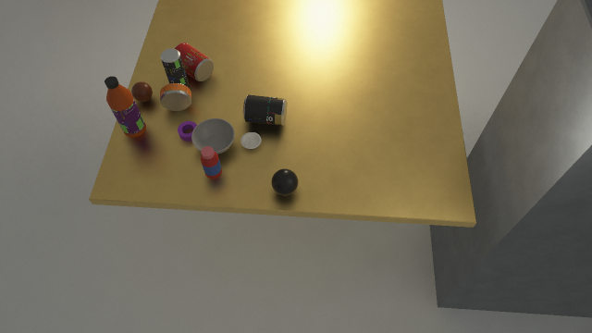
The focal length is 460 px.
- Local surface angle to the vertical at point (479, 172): 0°
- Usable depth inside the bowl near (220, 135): 4 centimetres
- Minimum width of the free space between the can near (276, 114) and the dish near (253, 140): 3 centimetres
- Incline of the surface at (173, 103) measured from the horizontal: 90°
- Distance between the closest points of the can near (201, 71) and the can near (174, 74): 1 centimetre
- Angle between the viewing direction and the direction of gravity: 32°
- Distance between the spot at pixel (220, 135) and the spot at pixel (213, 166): 14 centimetres
